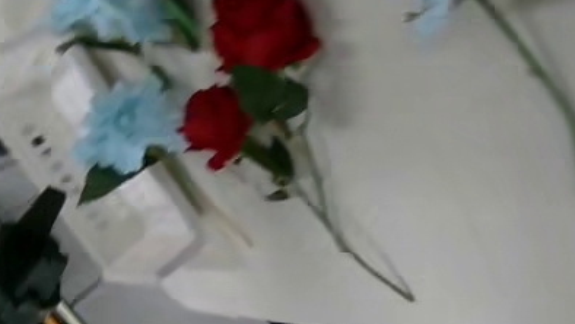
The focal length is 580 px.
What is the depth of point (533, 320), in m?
0.496
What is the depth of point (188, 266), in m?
1.032
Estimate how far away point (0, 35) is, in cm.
97.5
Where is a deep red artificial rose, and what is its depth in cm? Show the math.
Pixel: (264, 22)
Edges: (215, 43), (304, 10)
Size in pixels = sqrt((304 - 215)^2 + (43 - 10)^2) = 95 px
Physical size ≈ 7.4 cm
Distance from the camera = focal length * physical size / size in pixels = 580 * 7.4 / 95 = 45.2 cm
